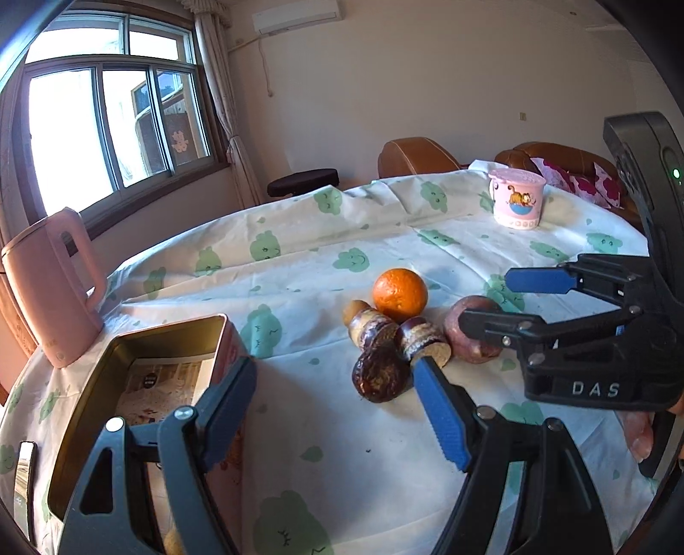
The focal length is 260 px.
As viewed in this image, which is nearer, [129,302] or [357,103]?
[129,302]

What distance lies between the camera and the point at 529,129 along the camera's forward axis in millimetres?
1718

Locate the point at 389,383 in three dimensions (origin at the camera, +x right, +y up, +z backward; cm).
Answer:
(3.4, -5.6, -15.2)

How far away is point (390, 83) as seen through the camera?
1737 millimetres

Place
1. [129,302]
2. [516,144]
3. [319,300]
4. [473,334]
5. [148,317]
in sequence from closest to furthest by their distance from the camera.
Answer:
[473,334] < [319,300] < [148,317] < [129,302] < [516,144]

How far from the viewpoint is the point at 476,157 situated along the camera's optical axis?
203.5 centimetres

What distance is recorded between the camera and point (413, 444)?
13.0cm

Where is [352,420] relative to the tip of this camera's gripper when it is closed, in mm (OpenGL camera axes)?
(12, -47, -21)

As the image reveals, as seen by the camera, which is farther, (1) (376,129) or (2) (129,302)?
(1) (376,129)

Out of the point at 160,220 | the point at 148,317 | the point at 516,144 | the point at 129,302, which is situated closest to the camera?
the point at 148,317

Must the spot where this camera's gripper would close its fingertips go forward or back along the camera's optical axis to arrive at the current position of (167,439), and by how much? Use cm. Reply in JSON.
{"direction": "back", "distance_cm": 7.4}

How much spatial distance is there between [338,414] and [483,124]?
277.6 centimetres

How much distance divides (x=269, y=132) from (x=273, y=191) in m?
0.747

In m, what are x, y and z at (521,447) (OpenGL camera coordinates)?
(0.059, -0.048, -0.055)

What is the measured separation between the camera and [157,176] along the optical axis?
1.258m

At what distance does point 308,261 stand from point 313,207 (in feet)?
0.335

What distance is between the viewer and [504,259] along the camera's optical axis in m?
0.269

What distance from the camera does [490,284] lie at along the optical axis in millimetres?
229

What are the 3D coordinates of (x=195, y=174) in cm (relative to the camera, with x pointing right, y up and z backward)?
(-99.8, 84.6, -154.4)

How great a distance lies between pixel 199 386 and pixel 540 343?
234 mm

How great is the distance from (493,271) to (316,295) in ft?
0.631

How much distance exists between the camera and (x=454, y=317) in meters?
0.162

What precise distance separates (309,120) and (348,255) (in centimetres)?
228.0

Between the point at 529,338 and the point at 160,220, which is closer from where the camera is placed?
the point at 529,338

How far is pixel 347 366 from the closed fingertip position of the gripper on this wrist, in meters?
0.064

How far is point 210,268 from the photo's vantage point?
0.358 meters

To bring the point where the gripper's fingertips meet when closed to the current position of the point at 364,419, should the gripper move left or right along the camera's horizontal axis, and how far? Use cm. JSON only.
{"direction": "right", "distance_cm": 2.0}
